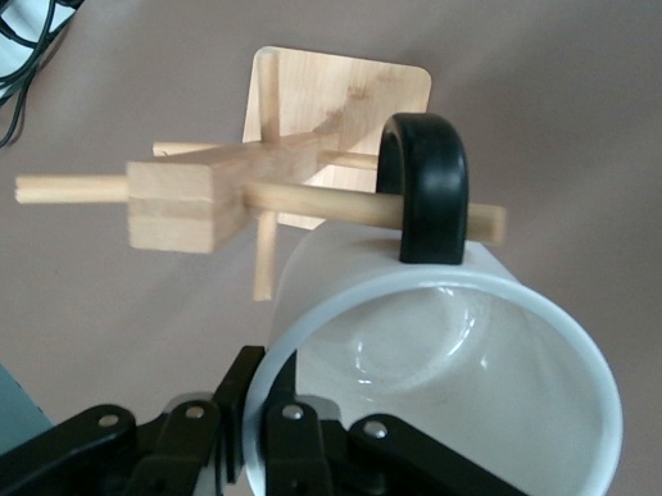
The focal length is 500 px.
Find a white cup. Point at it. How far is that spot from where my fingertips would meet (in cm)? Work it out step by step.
Where the fingertips would meet: at (262, 391), depth ≈ 16.4 cm
White cup: at (453, 349), depth ≈ 19.8 cm
Forward = object depth − fingertip depth = 19.8 − 16.4 = 3.4 cm
Right of the fingertips ≈ 7.4 cm
Down from the fingertips ≈ -0.4 cm
Straight-line distance = √(forward² + right² + down²) = √(3.4² + 7.4² + (-0.4)²) = 8.2 cm
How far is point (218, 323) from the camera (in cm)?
52.4
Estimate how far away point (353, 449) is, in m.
0.11
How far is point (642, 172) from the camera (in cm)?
41.8
